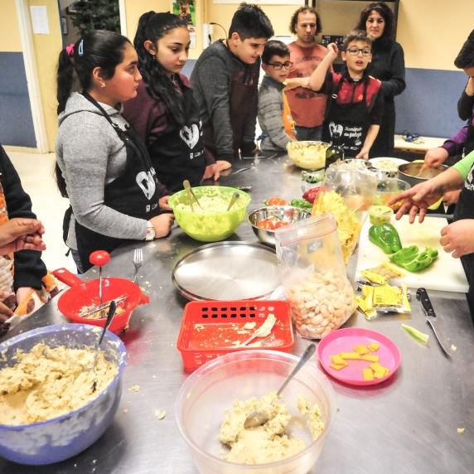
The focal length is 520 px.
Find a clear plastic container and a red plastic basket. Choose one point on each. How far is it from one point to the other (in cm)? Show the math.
Clear plastic container: pixel (315, 275), depth ≈ 117.6 cm
Red plastic basket: pixel (229, 328), depth ≈ 108.8 cm
Gap in the image plane ≈ 20.7 cm
Depth gap = 117.6 - 108.8 = 8.8 cm
Distance = sqrt(gap in the image plane^2 + depth gap^2) = sqrt(20.7^2 + 8.8^2) = 22.5 cm
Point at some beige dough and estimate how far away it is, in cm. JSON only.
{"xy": [39, 384], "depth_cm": 90.2}
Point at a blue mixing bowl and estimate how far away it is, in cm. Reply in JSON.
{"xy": [58, 428], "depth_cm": 77.7}
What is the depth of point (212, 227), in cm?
146.0
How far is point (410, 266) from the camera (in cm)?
137.7
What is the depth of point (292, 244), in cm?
115.1
